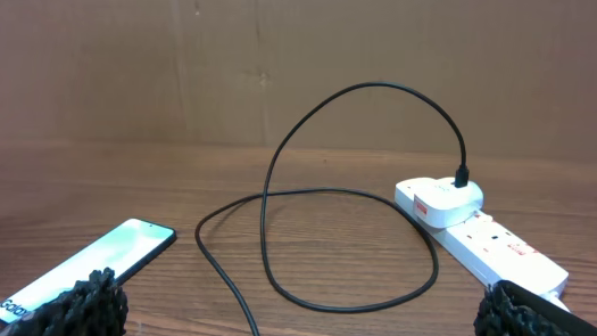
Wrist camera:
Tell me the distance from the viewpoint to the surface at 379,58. 22.2 inches
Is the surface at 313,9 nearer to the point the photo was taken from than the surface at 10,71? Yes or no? yes
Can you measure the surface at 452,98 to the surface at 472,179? 5.3 inches
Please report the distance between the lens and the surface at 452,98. 22.4 inches
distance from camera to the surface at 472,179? 20.6 inches
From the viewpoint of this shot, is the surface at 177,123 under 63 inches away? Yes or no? yes
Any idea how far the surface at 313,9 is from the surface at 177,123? 12.2 inches
